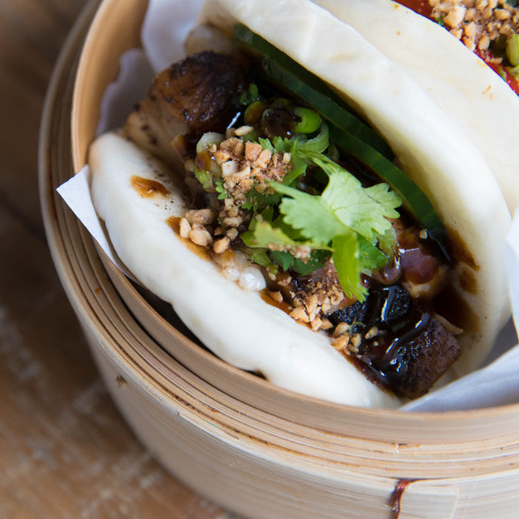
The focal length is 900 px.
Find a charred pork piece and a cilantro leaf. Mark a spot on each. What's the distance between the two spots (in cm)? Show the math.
Charred pork piece: pixel (398, 341), depth ≈ 21.1 cm
Cilantro leaf: pixel (361, 205), depth ≈ 20.3 cm
Gap across the image ≈ 3.3 cm
Depth gap = 21.1 - 20.3 = 0.8 cm
Distance = √(gap across the image² + depth gap²) = √(3.3² + 0.8²) = 3.4 cm
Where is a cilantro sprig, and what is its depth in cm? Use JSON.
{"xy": [331, 225], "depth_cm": 19.4}
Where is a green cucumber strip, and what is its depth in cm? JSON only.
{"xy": [348, 135], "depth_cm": 21.5}
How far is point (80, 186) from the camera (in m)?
0.23
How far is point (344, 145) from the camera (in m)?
0.22
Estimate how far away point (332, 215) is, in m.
0.20
